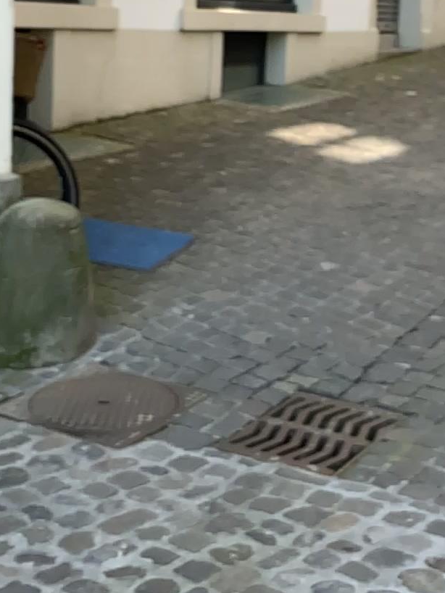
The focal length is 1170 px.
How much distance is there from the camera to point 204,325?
4.40 m

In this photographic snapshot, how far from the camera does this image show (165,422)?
12.1 feet

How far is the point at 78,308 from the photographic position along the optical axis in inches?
173

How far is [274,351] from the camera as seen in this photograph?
417 centimetres

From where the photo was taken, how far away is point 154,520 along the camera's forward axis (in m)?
3.02

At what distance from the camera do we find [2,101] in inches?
158

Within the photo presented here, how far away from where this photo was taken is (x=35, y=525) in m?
2.99

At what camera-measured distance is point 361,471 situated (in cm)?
333

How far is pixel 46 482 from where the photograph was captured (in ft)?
10.6
